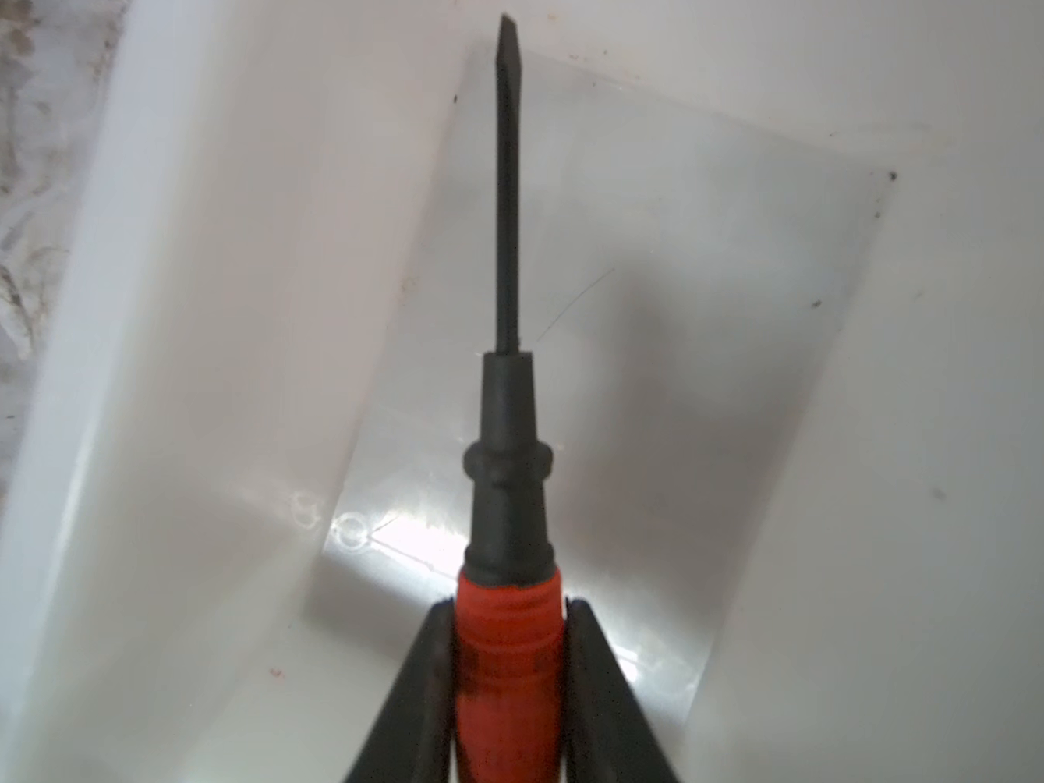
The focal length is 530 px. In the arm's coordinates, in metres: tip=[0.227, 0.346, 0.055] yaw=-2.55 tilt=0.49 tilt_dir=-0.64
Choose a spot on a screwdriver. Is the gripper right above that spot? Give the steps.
Screwdriver: pixel (509, 600)
Going straight down, the gripper lands at: (505, 628)
Offset right in the picture: about 0.003 m
Offset up in the picture: about 0.012 m
Picture right, in the arm's axes = (cos(yaw), sin(yaw)) = (cos(-2.55), sin(-2.55)) = (-0.830, -0.558)
Picture up, in the arm's axes = (-sin(yaw), cos(yaw)) = (0.558, -0.830)
Move = offset right * picture right + offset up * picture up = 0.003 * (-0.830, -0.558) + 0.012 * (0.558, -0.830) = (0.004, -0.012) m
New position = tip + move = (0.227, 0.346) + (0.004, -0.012) = (0.231, 0.334) m
Distance to move = sqrt(0.004^2 + (-0.012)^2) = 0.013 m
Lined up (within 0.02 m)? 0.013 < 0.02, so yes
